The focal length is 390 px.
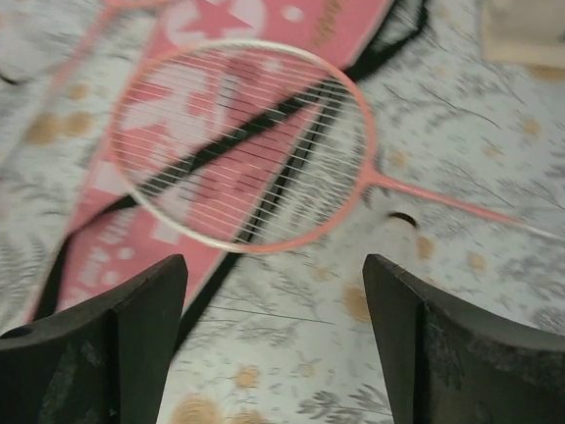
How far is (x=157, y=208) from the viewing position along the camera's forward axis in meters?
0.33

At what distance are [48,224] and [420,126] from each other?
0.36m

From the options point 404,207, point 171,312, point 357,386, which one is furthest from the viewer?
point 404,207

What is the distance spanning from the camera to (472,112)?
0.34m

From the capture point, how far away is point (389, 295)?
11.9 centimetres

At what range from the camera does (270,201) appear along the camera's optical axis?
332mm

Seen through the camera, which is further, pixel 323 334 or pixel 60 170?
pixel 60 170

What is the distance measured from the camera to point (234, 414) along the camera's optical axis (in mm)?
295

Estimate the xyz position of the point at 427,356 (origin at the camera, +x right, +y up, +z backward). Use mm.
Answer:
(34, -34, -89)

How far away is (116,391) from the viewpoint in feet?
0.29

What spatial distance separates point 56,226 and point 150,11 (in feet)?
0.83

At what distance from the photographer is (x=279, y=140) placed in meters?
0.34

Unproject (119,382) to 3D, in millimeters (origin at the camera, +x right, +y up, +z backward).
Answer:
(-38, -40, -88)

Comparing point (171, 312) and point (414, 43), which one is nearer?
point (171, 312)

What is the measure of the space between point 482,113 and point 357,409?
0.27m

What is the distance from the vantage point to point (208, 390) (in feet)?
0.99

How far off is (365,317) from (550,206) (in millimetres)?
176

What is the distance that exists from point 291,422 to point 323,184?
194 mm

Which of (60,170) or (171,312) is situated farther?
(60,170)

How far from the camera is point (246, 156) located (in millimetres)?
340

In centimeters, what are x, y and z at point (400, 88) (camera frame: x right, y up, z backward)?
(10.9, 11.4, -35.8)

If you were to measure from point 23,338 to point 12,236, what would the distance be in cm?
36.0

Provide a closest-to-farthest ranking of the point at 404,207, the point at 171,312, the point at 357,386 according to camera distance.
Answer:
the point at 171,312 → the point at 357,386 → the point at 404,207
